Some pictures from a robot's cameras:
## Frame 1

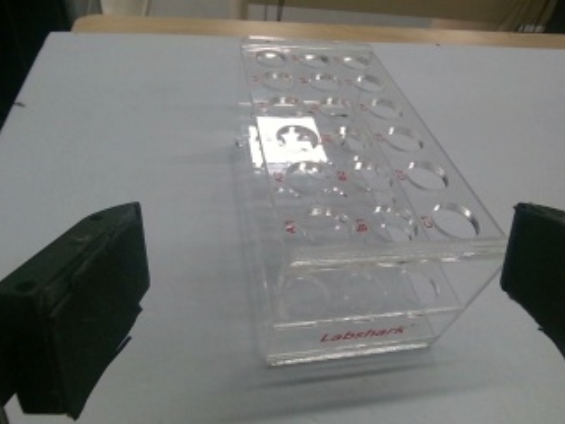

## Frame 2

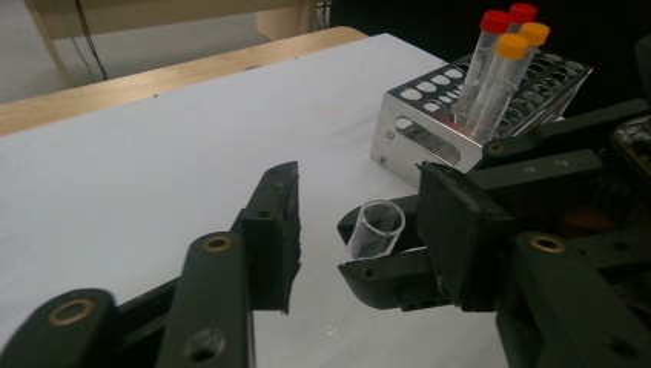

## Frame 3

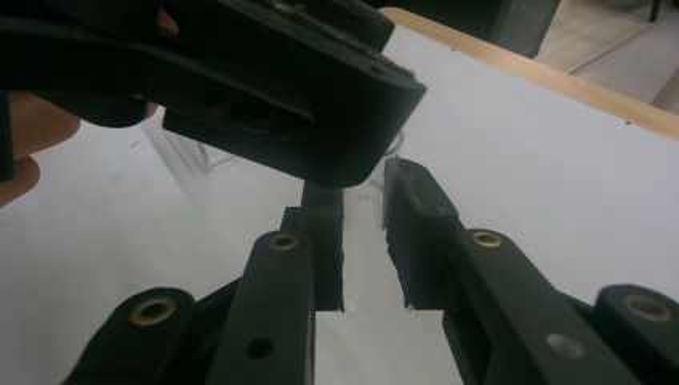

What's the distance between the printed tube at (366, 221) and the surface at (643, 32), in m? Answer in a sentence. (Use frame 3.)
The printed tube at (366, 221) and the surface at (643, 32) sit about 3.196 meters from each other.
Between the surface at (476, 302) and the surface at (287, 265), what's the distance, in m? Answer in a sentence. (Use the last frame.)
The estimated distance from the surface at (287, 265) to the surface at (476, 302) is 0.035 meters.
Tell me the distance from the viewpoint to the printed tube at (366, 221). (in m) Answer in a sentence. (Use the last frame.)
The printed tube at (366, 221) sits 0.089 meters from the camera.
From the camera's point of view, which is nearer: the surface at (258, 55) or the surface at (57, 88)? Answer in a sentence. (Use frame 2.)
Weighing the surface at (258, 55) against the surface at (57, 88) for camera distance, the nearer is the surface at (258, 55).
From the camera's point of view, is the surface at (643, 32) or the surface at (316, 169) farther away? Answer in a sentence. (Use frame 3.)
Checking the surface at (316, 169) against the surface at (643, 32), the farther from the camera turns out to be the surface at (643, 32).
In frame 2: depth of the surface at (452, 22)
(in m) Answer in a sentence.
The distance between the camera and the surface at (452, 22) comes out to 1.022 meters.
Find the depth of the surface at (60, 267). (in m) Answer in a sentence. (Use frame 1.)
From where the picture was taken, the surface at (60, 267) is about 0.062 meters away.
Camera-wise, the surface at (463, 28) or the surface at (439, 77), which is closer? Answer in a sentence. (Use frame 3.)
In the depth comparison of the surface at (463, 28) and the surface at (439, 77), the closer one is the surface at (439, 77).
